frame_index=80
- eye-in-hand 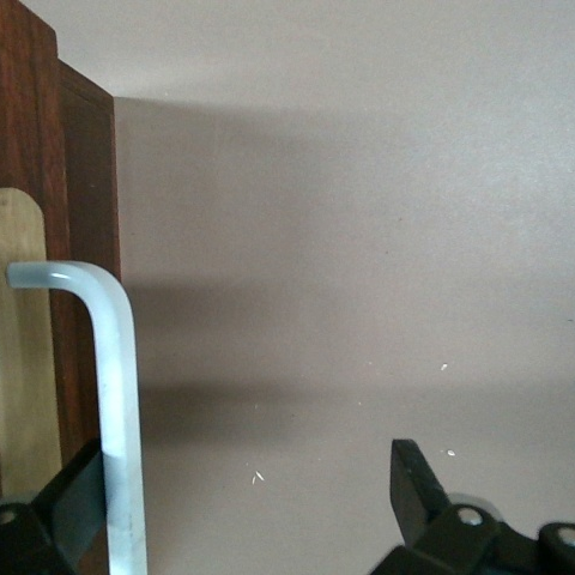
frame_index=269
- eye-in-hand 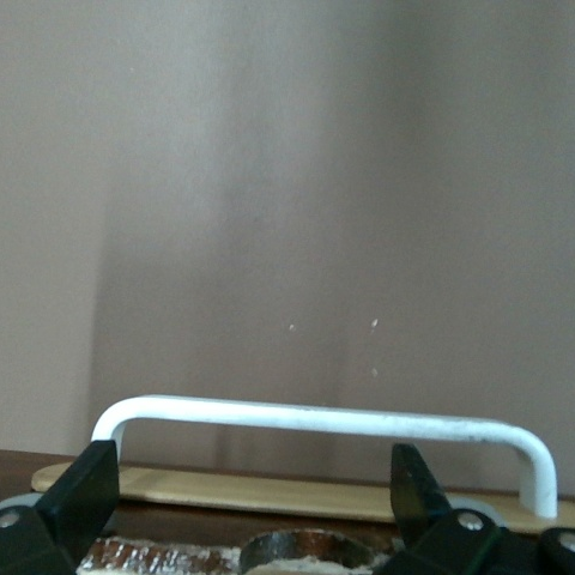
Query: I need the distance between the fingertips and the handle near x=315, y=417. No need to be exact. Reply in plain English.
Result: About 3 cm.
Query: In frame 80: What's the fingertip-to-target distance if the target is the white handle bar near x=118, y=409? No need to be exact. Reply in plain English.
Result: Around 6 cm, I'd say.
